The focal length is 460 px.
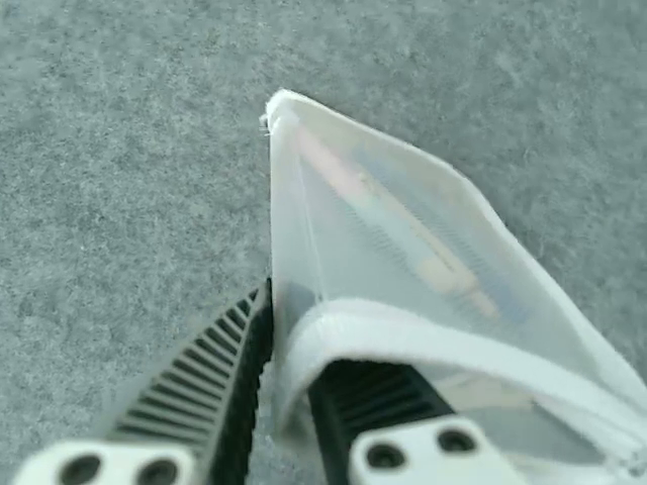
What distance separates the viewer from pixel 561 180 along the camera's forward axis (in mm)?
294

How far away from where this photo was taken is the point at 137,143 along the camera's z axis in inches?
10.17

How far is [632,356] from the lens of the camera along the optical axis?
0.288m

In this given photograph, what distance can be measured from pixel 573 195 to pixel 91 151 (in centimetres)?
29.3

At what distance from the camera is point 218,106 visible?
0.266 metres

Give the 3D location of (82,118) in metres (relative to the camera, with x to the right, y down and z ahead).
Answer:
(-0.134, -0.071, 0.255)

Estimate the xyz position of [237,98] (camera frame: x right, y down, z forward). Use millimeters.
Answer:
(-51, -86, 268)

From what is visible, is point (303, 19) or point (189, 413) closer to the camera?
point (189, 413)

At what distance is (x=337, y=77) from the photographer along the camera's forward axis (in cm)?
27.9

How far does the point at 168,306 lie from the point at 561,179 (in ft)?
0.833

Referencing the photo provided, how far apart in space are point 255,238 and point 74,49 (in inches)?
5.79

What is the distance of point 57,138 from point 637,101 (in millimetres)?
362

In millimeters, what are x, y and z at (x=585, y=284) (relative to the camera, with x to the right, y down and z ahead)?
(164, 24, 287)

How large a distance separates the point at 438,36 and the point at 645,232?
18.3cm

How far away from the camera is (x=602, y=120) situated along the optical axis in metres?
0.301

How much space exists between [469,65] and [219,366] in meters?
0.267

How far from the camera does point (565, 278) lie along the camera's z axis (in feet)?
0.944

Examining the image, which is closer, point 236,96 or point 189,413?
point 189,413

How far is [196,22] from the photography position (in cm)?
26.9

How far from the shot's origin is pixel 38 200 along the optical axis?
0.249 m

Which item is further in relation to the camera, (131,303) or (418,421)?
(131,303)
